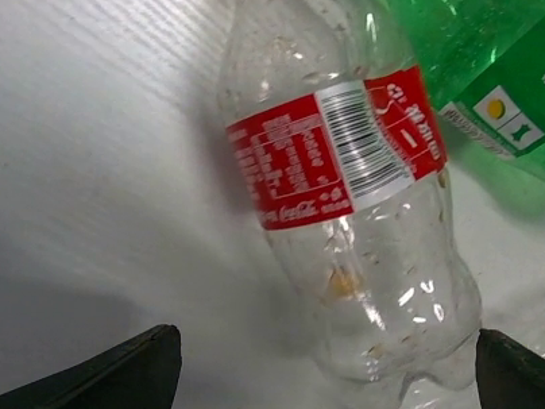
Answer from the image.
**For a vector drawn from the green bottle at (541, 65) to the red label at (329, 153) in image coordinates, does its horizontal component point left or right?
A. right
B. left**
B.

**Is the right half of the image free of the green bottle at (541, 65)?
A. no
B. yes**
A.

